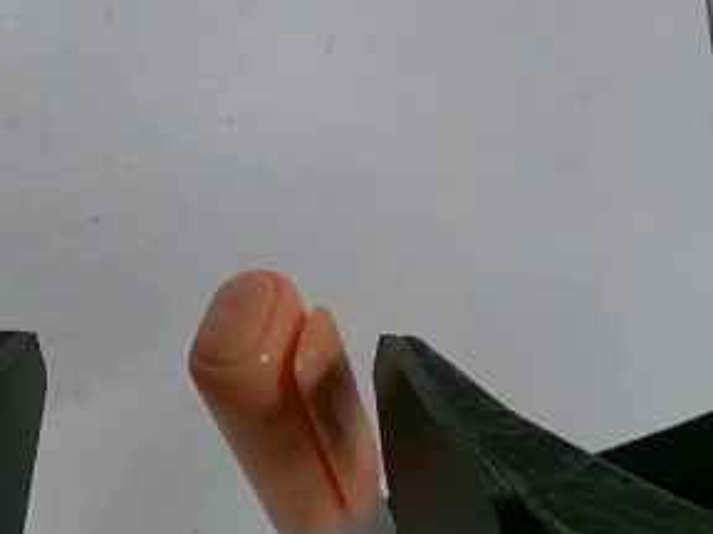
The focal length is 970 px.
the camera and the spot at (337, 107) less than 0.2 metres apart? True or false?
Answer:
false
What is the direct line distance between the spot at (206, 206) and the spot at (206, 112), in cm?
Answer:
3.1 centimetres
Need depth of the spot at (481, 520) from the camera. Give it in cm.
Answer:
8.6 centimetres
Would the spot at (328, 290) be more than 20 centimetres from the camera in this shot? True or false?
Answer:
true
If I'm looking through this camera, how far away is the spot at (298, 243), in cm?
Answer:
35.2 centimetres
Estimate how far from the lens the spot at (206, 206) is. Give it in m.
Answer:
0.318 metres
